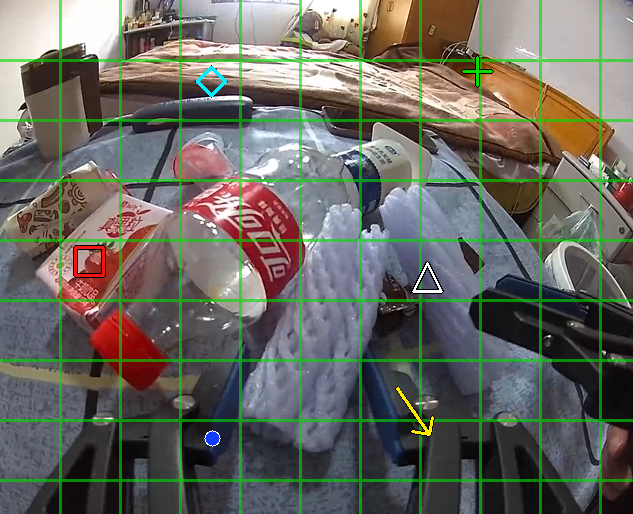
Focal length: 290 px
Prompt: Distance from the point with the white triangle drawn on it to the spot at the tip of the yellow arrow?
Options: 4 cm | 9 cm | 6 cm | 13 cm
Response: 9 cm

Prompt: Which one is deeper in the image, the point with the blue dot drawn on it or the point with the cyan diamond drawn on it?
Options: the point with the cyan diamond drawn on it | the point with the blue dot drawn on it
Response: the point with the cyan diamond drawn on it

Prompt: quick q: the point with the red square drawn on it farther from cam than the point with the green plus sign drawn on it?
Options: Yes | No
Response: No

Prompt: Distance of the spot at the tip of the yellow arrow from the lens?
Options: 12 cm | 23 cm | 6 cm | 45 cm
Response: 6 cm

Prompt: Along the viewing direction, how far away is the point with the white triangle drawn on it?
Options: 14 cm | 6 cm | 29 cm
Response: 14 cm

